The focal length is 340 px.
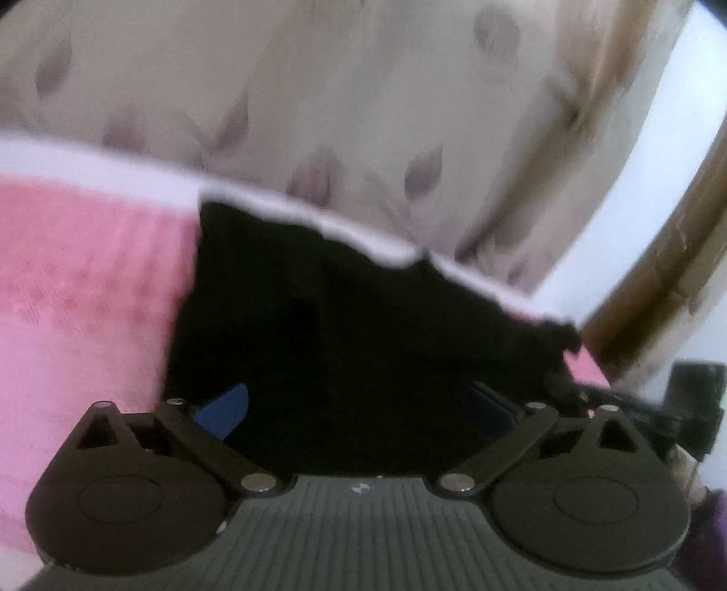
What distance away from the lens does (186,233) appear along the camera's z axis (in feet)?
0.89

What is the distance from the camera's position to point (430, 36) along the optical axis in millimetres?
305

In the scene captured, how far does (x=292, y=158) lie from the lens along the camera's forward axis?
1.274 ft

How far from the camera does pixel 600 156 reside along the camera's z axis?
0.45m

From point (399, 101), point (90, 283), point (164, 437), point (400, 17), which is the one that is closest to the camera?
point (164, 437)

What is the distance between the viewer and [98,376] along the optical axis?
5.60 inches

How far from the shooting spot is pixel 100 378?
0.14 m

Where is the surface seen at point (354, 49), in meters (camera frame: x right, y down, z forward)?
(-0.007, -0.292, 0.307)

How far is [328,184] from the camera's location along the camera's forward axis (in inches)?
16.83

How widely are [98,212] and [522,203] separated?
1.852 feet

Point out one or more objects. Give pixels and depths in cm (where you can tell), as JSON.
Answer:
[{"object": "pale curtain", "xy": [318, 91], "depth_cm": 33.6}, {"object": "black garment", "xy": [346, 318]}]

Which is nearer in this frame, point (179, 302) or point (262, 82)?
point (179, 302)

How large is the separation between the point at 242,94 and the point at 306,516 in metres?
0.40

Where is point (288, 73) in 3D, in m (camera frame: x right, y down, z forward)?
(-0.082, -0.261, 0.311)

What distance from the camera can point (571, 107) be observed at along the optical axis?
1.281ft

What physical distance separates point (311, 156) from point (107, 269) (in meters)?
0.28

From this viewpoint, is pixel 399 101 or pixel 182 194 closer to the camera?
pixel 182 194

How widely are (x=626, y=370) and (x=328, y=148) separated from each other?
1.42 meters
